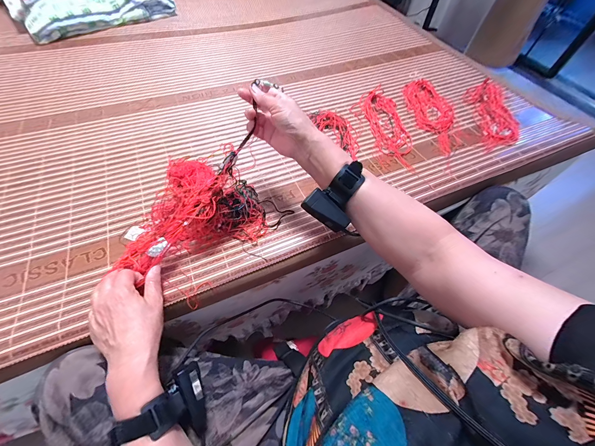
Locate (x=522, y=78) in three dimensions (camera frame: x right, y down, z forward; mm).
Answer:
(1571, -1010, 1770)

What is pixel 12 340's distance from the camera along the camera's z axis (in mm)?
349

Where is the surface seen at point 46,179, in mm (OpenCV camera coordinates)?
(-515, -89, 522)

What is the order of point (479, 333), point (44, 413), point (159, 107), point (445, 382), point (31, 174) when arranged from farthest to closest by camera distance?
point (159, 107)
point (31, 174)
point (44, 413)
point (479, 333)
point (445, 382)

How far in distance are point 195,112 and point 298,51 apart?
0.50m

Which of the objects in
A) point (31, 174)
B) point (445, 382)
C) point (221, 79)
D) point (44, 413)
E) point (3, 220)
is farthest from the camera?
point (221, 79)

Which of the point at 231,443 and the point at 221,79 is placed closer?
the point at 231,443

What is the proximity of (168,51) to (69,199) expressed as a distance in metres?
0.60

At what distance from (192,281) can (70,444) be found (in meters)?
0.23

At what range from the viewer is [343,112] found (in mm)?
688

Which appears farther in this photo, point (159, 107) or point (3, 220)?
point (159, 107)

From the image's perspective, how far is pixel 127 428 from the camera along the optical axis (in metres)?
0.27

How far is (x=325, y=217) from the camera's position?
0.36 meters

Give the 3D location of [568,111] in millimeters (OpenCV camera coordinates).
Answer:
(1882, -776, 1761)

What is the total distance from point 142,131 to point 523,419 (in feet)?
2.54

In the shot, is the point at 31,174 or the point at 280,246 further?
the point at 31,174

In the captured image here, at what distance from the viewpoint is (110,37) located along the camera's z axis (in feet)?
2.90

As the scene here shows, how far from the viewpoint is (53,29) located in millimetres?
817

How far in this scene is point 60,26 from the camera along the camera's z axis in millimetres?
820

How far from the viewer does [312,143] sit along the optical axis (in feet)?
1.18

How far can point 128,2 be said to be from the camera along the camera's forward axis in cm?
89.5

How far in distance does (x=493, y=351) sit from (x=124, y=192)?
0.62m

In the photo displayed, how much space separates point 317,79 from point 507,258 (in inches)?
26.79
